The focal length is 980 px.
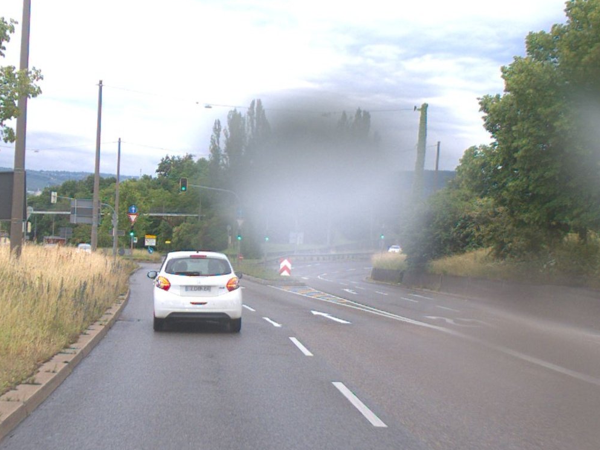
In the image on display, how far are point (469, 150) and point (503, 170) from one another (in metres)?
2.11

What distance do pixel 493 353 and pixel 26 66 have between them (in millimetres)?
20561

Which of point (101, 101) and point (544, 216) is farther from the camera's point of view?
point (101, 101)

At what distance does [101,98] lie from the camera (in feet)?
211

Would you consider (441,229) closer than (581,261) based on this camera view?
No

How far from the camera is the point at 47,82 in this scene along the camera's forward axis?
26151 millimetres

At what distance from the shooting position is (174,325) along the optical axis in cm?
1776

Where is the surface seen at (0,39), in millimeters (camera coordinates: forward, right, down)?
(24940, -7780, -4609)

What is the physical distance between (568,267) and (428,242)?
21.4m

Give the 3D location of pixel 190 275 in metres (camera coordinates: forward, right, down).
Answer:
(17.41, -1.97, 0.86)

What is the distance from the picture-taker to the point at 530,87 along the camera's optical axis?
117 ft

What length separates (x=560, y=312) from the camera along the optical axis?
33.7 m

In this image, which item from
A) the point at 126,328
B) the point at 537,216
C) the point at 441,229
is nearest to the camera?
the point at 126,328

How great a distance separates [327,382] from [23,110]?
73.9ft

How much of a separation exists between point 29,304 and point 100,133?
48.9 m

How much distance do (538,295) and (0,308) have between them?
24853 mm

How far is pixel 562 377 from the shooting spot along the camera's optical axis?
13124 mm

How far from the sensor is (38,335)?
13.2 m

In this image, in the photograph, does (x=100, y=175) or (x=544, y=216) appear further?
(x=100, y=175)

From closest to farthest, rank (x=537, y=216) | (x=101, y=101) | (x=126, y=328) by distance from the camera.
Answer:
(x=126, y=328) < (x=537, y=216) < (x=101, y=101)

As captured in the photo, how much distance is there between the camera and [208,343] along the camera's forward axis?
641 inches

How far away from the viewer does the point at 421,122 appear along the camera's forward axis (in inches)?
2702

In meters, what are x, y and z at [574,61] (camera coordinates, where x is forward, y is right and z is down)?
(34.93, 9.48, -5.43)
